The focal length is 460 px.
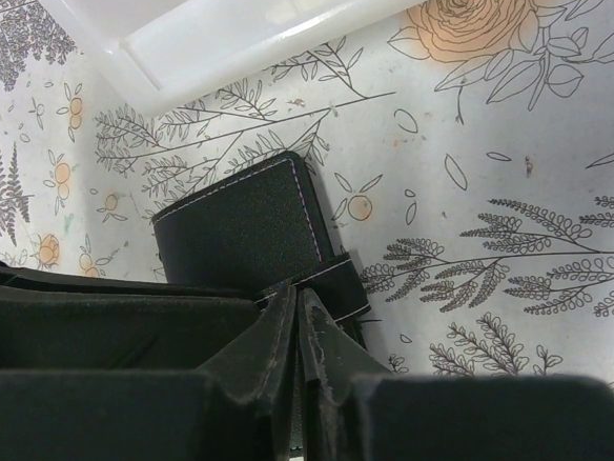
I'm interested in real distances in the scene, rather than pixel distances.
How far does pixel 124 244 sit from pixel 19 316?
0.115m

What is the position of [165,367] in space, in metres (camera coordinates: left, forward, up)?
(0.042, 0.133, -0.041)

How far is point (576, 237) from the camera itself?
13.3cm

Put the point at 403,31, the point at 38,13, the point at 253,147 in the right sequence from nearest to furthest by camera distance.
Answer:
1. the point at 403,31
2. the point at 253,147
3. the point at 38,13

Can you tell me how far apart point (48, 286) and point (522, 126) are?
0.152 metres

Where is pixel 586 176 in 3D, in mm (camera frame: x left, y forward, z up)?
(-81, 132, 16)

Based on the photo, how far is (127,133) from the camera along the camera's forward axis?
219 millimetres

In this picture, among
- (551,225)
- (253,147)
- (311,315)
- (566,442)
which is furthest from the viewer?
(253,147)

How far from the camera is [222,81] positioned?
15.8 cm

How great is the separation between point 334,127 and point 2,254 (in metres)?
0.226

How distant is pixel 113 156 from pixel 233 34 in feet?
0.363

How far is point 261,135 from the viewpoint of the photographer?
0.184 m

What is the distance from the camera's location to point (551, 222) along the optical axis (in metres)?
0.136

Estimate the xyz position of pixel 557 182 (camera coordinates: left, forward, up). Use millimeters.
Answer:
(-74, 136, 14)

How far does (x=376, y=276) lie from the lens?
6.35 inches

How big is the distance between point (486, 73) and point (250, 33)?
0.075 m

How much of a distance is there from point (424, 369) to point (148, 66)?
0.463ft

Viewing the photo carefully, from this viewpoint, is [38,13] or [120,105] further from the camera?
[38,13]

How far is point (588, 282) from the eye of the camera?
5.19 inches

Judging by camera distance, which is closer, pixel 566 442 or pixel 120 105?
pixel 566 442

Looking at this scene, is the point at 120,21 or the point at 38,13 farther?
the point at 38,13

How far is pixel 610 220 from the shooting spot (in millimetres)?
130

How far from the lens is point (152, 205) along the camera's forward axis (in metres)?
0.212
